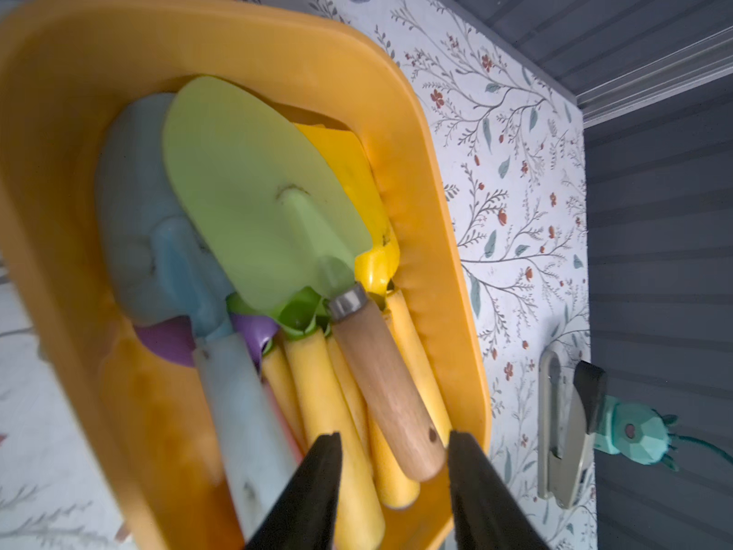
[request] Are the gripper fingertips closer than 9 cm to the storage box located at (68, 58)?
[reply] Nope.
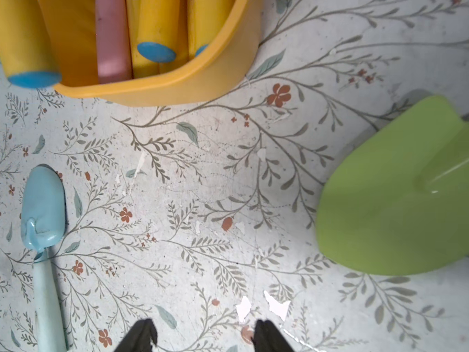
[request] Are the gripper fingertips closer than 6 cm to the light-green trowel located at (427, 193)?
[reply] Nope.
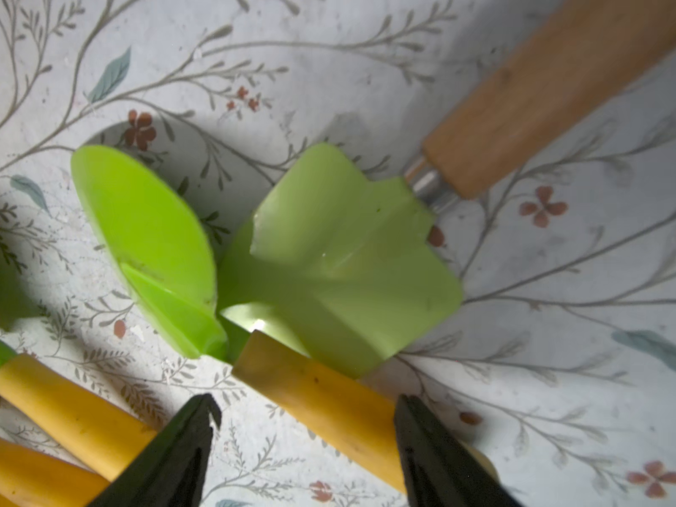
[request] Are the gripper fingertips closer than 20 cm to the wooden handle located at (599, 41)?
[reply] Yep.
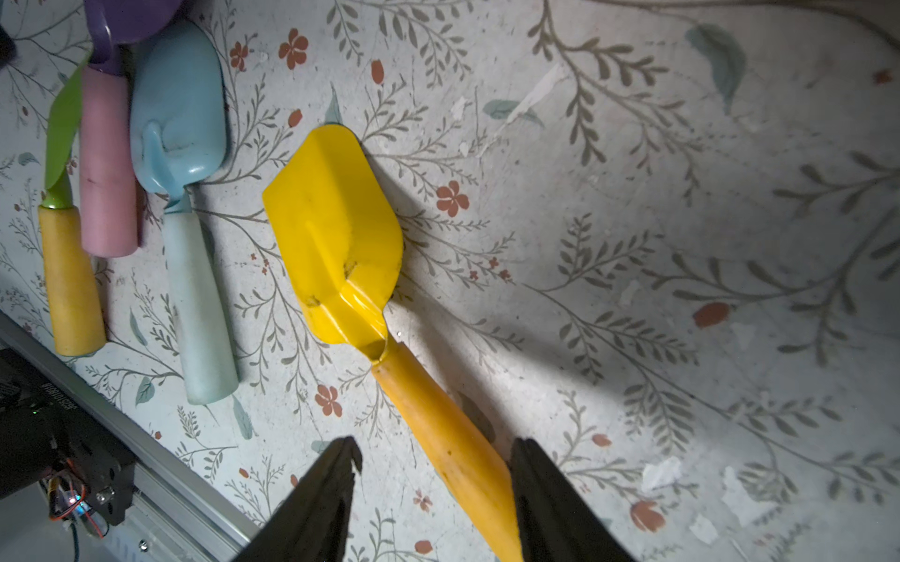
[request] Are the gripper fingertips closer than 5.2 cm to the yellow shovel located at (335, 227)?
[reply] Nope.
